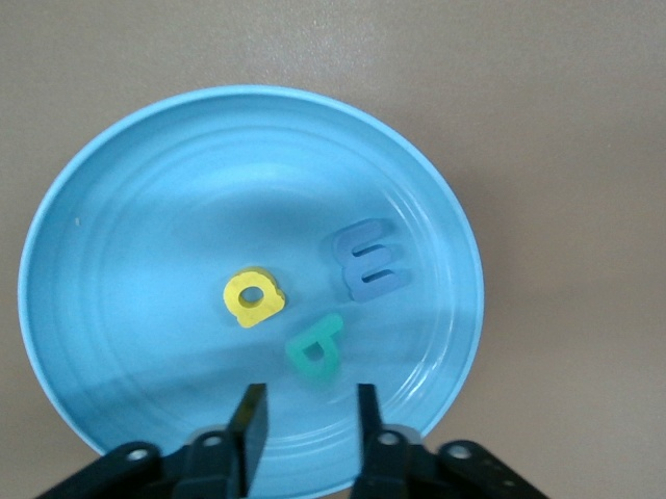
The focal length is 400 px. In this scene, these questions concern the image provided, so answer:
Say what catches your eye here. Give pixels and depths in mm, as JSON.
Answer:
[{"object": "blue plate", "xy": [94, 209], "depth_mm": 163}]

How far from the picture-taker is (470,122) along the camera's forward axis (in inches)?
7.37

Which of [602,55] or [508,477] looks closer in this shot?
[508,477]

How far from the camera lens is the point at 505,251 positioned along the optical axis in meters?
0.207

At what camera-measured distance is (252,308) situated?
0.605ft

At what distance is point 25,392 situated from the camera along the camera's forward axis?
0.199 m

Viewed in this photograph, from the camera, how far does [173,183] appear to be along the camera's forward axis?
0.557 feet

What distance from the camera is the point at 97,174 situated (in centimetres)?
15.6

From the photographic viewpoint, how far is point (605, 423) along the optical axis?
9.72 inches

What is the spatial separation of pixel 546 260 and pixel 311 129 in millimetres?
141

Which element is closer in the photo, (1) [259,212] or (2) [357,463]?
(1) [259,212]

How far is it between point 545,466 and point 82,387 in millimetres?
266

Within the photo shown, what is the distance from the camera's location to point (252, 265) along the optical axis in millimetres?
186

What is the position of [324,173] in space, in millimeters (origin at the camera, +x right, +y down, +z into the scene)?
(-5, -36, 177)

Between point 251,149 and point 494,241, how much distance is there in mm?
128

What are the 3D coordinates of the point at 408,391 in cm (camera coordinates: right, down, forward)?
(3.6, 6.9, 20.3)

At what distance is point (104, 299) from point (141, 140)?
0.240 feet

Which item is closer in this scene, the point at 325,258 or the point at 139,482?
the point at 139,482
